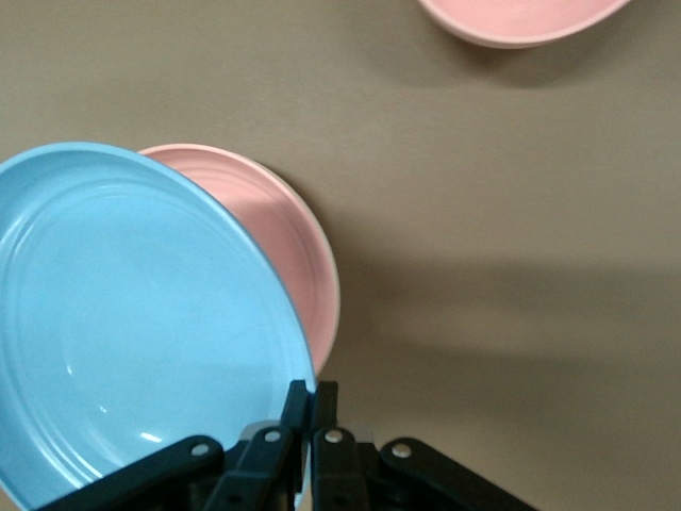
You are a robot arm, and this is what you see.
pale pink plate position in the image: 297,246
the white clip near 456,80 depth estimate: no white clip in view
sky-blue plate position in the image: 129,320
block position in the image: can't see any block
